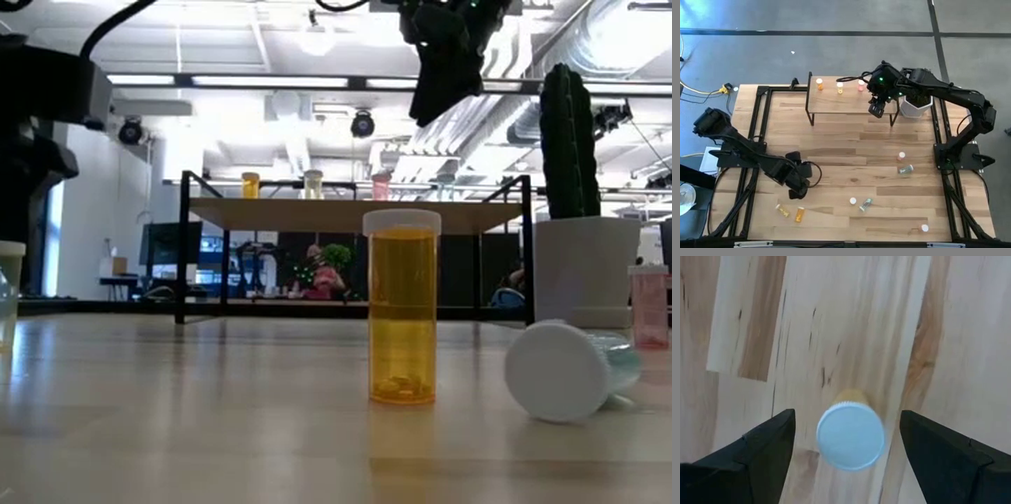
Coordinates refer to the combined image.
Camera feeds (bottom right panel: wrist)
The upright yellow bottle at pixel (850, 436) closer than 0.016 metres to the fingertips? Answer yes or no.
no

